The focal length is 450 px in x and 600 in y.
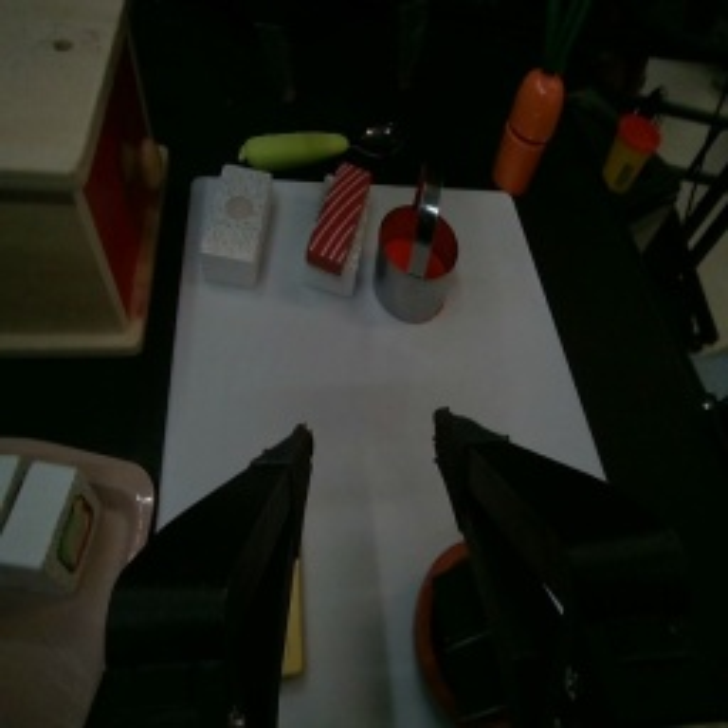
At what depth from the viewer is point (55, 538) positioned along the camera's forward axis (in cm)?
19.9

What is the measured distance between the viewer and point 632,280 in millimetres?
389

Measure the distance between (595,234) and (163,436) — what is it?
383 millimetres

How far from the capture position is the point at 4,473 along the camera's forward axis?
0.202 meters

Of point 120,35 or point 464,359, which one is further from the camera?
point 464,359

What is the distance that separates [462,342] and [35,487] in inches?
10.30

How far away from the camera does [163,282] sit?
31.1 centimetres

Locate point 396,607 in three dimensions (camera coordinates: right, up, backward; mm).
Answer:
(17, -98, -242)

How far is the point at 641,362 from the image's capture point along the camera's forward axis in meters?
0.349

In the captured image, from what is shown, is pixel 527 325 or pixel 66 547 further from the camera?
pixel 527 325

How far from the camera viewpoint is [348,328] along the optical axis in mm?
318

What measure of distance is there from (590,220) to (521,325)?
0.457 ft

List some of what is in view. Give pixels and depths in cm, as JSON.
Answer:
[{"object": "carrot", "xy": [533, 120], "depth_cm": 37.1}, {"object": "white mat", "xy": [371, 399], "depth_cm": 29.6}, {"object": "white sponge", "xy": [234, 228], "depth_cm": 30.9}]

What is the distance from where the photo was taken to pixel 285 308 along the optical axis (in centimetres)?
31.6

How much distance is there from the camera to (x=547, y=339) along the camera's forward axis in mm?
343

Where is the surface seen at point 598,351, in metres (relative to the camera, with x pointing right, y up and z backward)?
(0.183, 0.010, -0.347)

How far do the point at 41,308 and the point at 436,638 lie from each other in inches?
10.12

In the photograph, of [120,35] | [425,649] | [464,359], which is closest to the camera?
[425,649]
